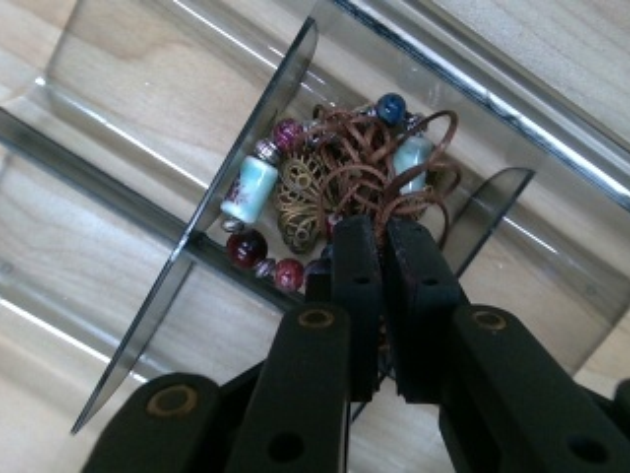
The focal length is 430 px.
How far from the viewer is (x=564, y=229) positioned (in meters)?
0.118

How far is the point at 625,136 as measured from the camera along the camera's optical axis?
0.114 m

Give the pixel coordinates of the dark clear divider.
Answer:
(221, 186)

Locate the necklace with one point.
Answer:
(339, 176)

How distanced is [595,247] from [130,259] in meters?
0.137

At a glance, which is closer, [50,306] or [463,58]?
[463,58]

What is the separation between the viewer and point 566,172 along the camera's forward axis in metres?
0.114

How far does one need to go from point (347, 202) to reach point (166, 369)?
84mm

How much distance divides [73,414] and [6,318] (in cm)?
3.8

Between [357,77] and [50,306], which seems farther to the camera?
[50,306]

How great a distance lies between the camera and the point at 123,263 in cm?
13.2

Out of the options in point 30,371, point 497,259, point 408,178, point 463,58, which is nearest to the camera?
point 463,58

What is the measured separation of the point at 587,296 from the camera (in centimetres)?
12.2

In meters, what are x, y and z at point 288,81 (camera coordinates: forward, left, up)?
(0.110, 0.007, 0.040)

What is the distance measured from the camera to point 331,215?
4.00 inches

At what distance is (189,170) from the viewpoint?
0.124m

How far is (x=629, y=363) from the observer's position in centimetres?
12.7

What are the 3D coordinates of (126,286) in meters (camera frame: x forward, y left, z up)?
(0.133, 0.057, -0.015)

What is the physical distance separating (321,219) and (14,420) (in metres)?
0.129
